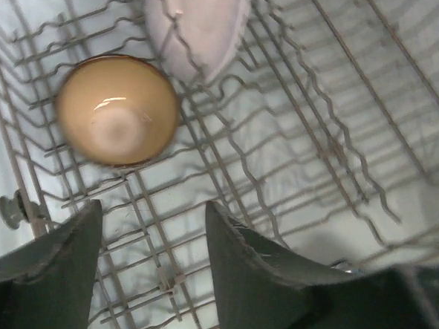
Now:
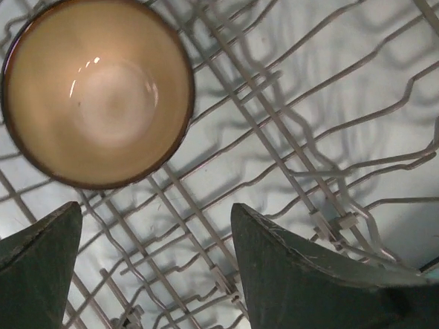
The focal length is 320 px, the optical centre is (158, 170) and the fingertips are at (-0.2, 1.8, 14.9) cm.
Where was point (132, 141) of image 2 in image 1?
[122, 156]
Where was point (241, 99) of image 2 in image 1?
[203, 150]
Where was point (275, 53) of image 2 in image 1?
[228, 129]
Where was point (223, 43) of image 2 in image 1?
[198, 115]
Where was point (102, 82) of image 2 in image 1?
[113, 114]
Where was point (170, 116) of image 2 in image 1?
[152, 145]
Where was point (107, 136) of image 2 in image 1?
[106, 148]
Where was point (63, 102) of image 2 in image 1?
[84, 118]
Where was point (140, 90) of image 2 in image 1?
[137, 126]
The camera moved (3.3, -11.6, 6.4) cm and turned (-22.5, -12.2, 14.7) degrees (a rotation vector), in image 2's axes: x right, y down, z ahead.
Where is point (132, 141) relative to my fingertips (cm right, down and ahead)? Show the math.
In image 1: (122, 156)
Lens distortion: small
Corrected for the turn = (122, 156) rotated by (22.5, 12.2, -14.7) degrees = (170, 24)
Parallax in y = 24 - 141 = -117 px
Pixels from centre = 24 - 170 = -146 px
Depth = (focal length * move down - pixels from centre * move ahead) / parallax = (320 * (-11.6) - (-146) * 6.4) / (-117) = (-3712 - (-934.4)) / (-117) = -2777.6 / (-117) = 23.7 cm
Right of the camera = (x - centre x) * depth / focal length = (132 - 158) * 23.7 / 320 = -1.9 cm
Down from the camera = (y - centre y) * depth / focal length = (141 - 170) * 23.7 / 320 = -2.1 cm
From the fingertips = (right, down, depth) - fingertips = (-1.9, -2.1, 23.7) - (-0.2, 1.8, 14.9) = (-1.7, -3.9, 8.8) cm
If I closed now, would that point be between the fingertips? no
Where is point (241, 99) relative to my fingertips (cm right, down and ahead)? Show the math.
In image 1: (203, 150)
Lens distortion: small
Corrected for the turn = (203, 150) rotated by (22.5, 12.2, -14.7) degrees = (260, -14)
Parallax in y = -14 - 99 = -113 px
Pixels from centre = -14 - 170 = -184 px
Depth = (focal length * move down - pixels from centre * move ahead) / parallax = (320 * (-11.6) - (-184) * 6.4) / (-113) = (-3712 - (-1177.6)) / (-113) = -2534.4 / (-113) = 22.4 cm
Right of the camera = (x - centre x) * depth / focal length = (241 - 158) * 22.4 / 320 = 5.8 cm
Down from the camera = (y - centre y) * depth / focal length = (99 - 170) * 22.4 / 320 = -5.0 cm
From the fingertips = (right, down, depth) - fingertips = (5.8, -5.0, 22.4) - (-0.2, 1.8, 14.9) = (6.0, -6.8, 7.5) cm
If I closed now, would that point be between the fingertips? no
